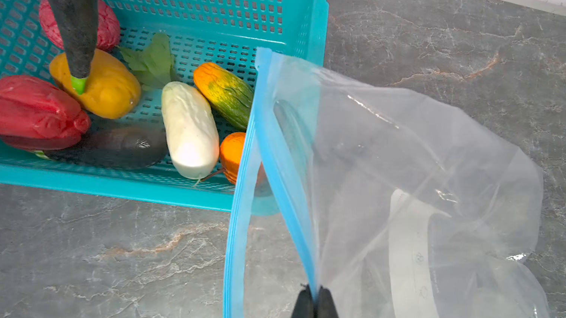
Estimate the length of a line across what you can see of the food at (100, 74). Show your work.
True size ~ 6.0 cm
Edge pixels: (78, 101), (115, 58)
Apparent size = sqrt((115 - 78)**2 + (101 - 58)**2) = 57 px
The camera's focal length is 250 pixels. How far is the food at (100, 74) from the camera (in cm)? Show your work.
Distance from the camera = focal length * true size / apparent size = 250 * 6.0 / 57 = 26.3 cm
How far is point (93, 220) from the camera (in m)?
0.283
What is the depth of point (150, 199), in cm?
19.2
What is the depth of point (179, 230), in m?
0.288
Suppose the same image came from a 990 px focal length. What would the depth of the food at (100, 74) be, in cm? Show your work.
Distance from the camera = focal length * true size / apparent size = 990 * 6.0 / 57 = 104.2 cm
